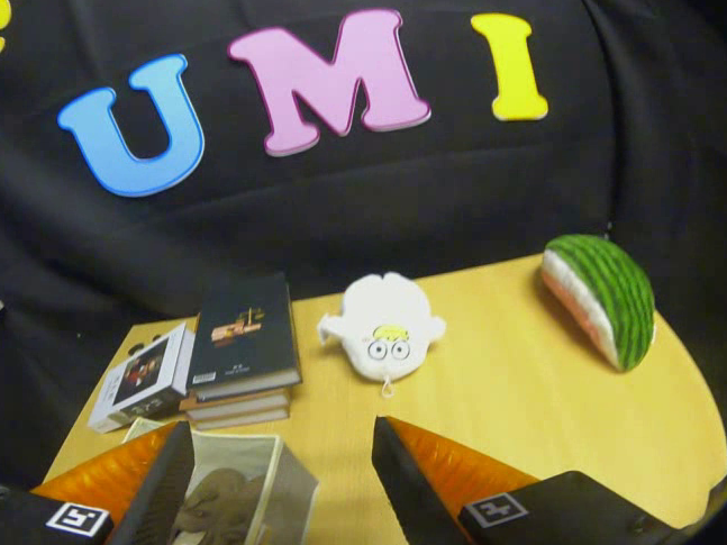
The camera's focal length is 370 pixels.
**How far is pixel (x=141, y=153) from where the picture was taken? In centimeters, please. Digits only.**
66.2

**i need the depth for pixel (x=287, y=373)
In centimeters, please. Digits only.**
48.0

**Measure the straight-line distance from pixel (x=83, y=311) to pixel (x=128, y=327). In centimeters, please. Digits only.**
14.7

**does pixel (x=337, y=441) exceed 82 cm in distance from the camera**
No

